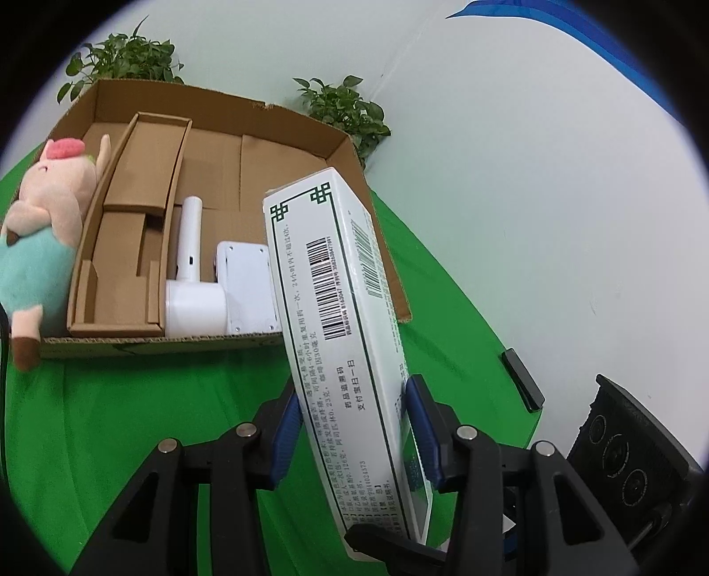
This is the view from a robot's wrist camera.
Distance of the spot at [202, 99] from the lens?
25.1 centimetres

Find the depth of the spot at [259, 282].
26.6 centimetres

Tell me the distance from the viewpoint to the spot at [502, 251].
63.4 centimetres

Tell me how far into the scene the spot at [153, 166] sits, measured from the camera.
19.2 centimetres

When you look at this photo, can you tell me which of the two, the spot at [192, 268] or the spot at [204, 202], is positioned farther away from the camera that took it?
the spot at [204, 202]

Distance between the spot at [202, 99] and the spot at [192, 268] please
27.2 centimetres

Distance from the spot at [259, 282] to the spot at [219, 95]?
28.9 centimetres

